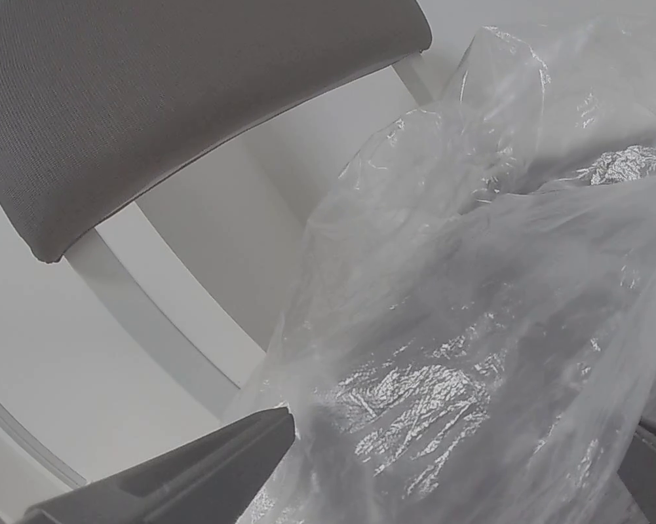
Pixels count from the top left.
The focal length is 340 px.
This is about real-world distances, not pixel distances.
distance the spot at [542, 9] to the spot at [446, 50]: 172 mm
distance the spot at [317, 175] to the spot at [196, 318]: 328 mm
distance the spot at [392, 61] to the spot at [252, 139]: 277 mm
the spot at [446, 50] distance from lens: 423 mm
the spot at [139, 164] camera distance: 187 mm
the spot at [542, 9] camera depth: 362 mm
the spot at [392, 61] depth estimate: 307 mm
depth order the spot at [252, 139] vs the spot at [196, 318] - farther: the spot at [252, 139]
